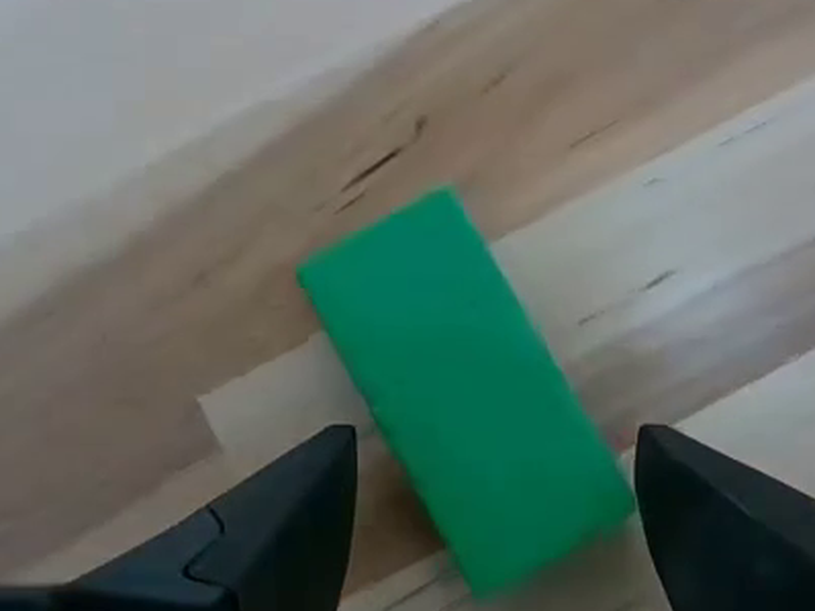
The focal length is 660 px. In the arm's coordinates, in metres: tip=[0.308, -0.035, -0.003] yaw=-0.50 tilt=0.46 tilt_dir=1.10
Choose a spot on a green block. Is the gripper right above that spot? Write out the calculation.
Green block: at (470, 387)
Where the gripper would land: (504, 459)
Offset right in the picture ≈ -0.006 m
Offset up in the picture ≈ 0.011 m
Picture right, in the arm's axes = (cos(yaw), sin(yaw)) = (cos(-0.50), sin(-0.50)) = (0.878, -0.479)
Picture up, in the arm's axes = (-sin(yaw), cos(yaw)) = (0.479, 0.878)
Move = offset right × picture right + offset up × picture up = -0.006 × (0.878, -0.479) + 0.011 × (0.479, 0.878) = (0.000, 0.013) m
New position = tip + move = (0.308, -0.035) + (0.000, 0.013) = (0.308, -0.022) m
Length of the move = √(0.000² + 0.013²) = 0.013 m
Lined up (within 0.02 m)? 0.013 < 0.02, so yes
